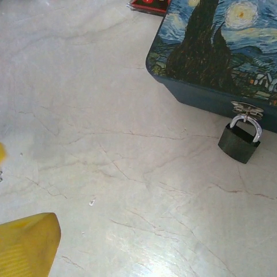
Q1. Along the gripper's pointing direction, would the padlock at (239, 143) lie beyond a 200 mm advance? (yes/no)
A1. no

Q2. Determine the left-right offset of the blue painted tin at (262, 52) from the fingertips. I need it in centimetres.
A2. right: 6.2 cm

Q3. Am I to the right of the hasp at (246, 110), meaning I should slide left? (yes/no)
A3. no

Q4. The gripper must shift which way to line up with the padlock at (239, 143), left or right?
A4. right

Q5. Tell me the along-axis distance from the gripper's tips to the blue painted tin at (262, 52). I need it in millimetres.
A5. 95 mm

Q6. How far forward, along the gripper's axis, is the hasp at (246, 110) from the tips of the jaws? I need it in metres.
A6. 0.090 m

